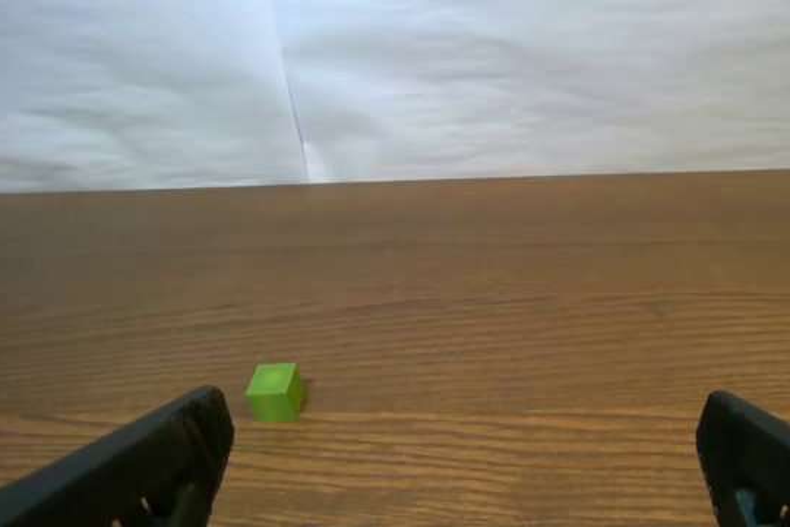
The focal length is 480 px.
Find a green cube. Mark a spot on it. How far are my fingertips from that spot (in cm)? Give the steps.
Where the fingertips would meet: pixel (463, 416), depth ≈ 9.9 cm
Green cube: pixel (277, 387), depth ≈ 30.9 cm
Forward = object depth - fingertip depth = 30.9 - 9.9 = 21.0 cm
Right of the fingertips ≈ -12.0 cm
Down from the fingertips ≈ 4.6 cm
Distance = √(forward² + right² + down²) = √(21.0² + (-12.0)² + 4.6²) = 24.6 cm
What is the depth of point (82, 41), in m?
0.561
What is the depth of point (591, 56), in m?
0.551
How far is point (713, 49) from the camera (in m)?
0.542
